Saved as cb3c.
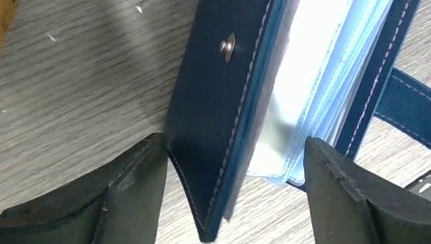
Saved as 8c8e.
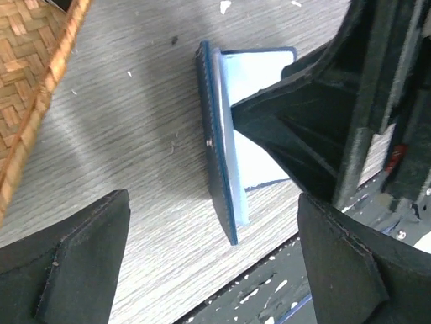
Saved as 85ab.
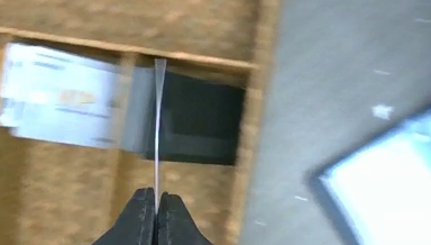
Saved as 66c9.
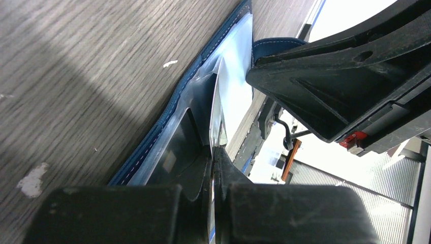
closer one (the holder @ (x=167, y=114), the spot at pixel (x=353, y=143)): The holder @ (x=167, y=114).
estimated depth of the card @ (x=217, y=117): 141 millimeters.
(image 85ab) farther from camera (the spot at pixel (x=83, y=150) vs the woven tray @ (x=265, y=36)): The spot at pixel (x=83, y=150).
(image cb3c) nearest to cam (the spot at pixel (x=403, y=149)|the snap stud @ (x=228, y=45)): The snap stud @ (x=228, y=45).
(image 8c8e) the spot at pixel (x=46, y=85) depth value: 146 millimeters.
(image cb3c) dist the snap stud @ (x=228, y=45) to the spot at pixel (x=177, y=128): 46 millimeters.
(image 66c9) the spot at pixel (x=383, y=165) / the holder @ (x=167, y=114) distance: 4353 millimeters.
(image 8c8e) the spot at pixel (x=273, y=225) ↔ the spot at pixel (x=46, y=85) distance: 209 millimeters.
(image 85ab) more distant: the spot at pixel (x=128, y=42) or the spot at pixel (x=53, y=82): The spot at pixel (x=128, y=42).
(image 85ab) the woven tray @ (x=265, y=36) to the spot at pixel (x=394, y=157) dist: 126 millimeters.
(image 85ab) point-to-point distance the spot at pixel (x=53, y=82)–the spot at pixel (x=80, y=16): 78 millimeters.
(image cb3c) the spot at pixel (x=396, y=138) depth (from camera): 235 millimeters.
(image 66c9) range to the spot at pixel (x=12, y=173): 58 millimeters.
